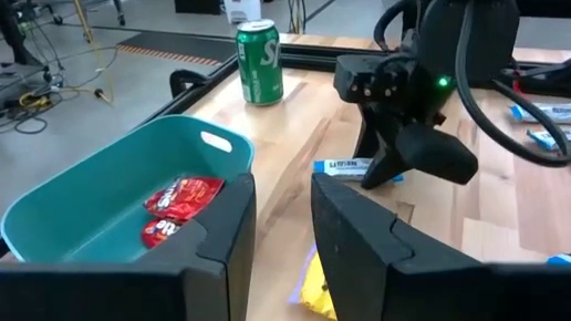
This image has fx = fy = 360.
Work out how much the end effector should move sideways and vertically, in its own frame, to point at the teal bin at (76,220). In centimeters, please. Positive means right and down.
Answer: [-18.5, 15.6]
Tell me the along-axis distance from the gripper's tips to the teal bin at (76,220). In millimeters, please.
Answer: 205
